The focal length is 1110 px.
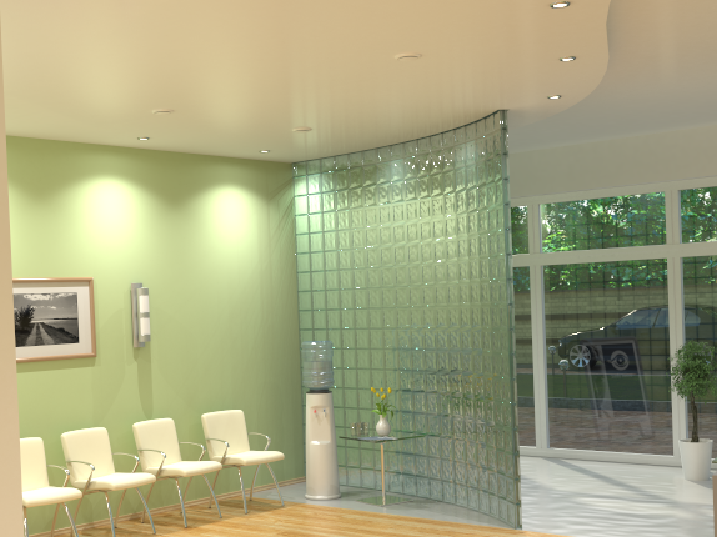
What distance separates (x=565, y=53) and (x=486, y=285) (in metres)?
2.81

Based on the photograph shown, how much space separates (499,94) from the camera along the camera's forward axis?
8278mm

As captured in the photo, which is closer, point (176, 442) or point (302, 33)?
point (302, 33)

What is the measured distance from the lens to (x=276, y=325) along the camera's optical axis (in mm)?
11360

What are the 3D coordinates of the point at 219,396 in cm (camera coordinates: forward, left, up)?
(1068, 136, -125)

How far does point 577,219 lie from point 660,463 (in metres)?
2.82

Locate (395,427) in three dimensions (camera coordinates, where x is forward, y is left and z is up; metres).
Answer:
(10.68, -0.35, -1.54)

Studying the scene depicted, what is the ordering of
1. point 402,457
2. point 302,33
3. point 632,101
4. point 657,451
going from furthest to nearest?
point 657,451, point 402,457, point 632,101, point 302,33

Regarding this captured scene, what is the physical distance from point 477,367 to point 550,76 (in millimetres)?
2860

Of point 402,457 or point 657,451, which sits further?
point 657,451

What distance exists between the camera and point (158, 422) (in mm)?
9864

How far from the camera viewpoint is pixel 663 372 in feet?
39.1

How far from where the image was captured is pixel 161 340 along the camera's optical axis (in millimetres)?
10152

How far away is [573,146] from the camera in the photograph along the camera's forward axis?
40.8 feet

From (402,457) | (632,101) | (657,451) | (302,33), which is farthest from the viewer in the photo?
(657,451)

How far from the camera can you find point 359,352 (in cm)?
1105

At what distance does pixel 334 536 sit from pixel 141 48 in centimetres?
435

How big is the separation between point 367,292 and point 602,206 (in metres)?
3.08

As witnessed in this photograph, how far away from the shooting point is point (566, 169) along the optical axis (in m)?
12.5

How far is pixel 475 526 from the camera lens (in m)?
9.02

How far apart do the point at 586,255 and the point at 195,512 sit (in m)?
5.28

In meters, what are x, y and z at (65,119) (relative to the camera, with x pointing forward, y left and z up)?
(8.38, 2.23, 1.14)

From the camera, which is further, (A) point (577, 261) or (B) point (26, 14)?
(A) point (577, 261)
